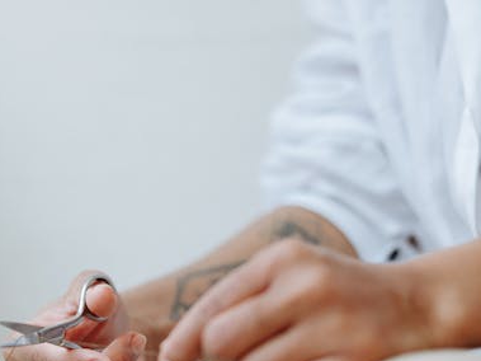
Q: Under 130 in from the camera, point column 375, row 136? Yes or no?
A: Yes
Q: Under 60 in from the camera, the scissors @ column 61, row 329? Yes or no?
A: Yes
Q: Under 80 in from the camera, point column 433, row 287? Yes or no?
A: Yes
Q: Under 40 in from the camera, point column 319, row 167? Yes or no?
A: No
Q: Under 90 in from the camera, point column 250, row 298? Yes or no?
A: Yes
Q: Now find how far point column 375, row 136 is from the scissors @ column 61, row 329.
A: 416 mm
